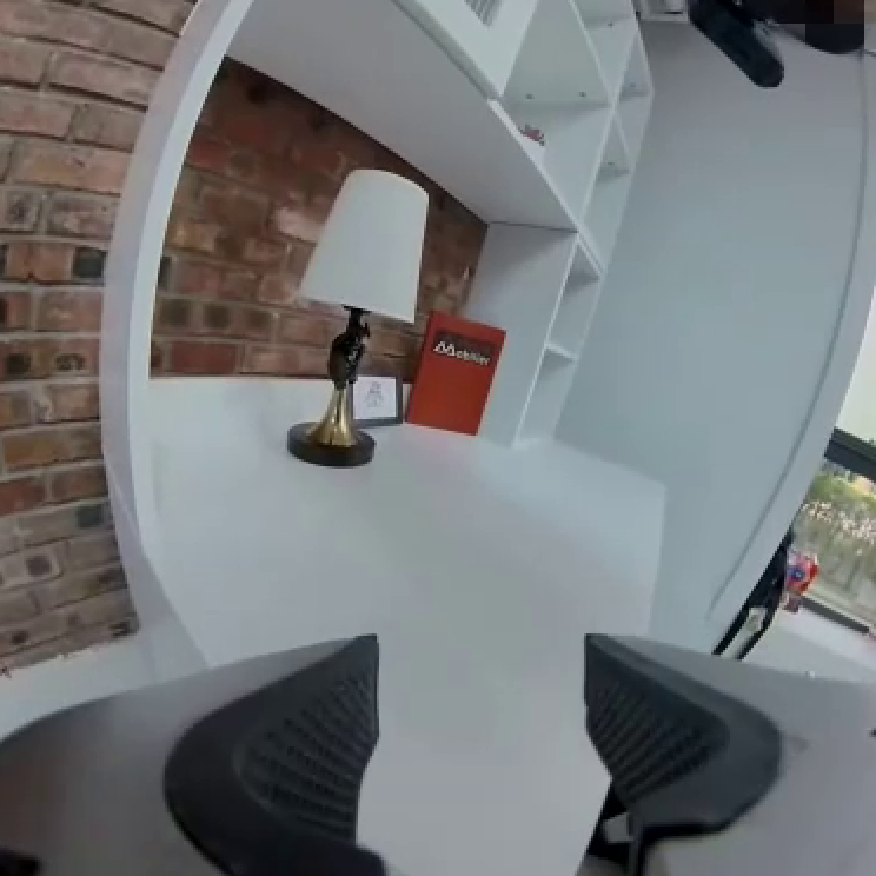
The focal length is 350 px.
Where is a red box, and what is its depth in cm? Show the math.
Pixel: (460, 375)
Edge pixels: (418, 366), (491, 384)
Span in pixels = √((491 - 418)² + (384 - 366)²) = 75 px
Real span ≈ 17.2 cm
Depth = focal length · real span / span in pixels = 350 · 17.2 / 75 = 80.3 cm
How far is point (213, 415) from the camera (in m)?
0.44
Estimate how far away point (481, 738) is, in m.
0.18
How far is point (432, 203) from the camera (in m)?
0.70
